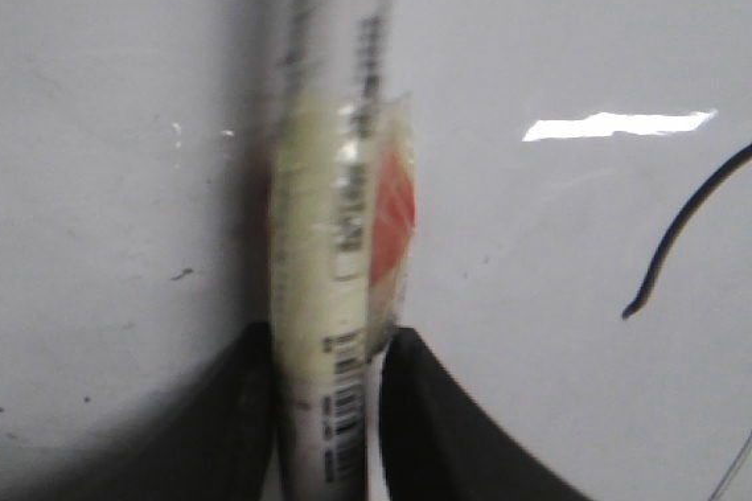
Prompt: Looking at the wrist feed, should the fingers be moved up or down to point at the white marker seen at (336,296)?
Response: up

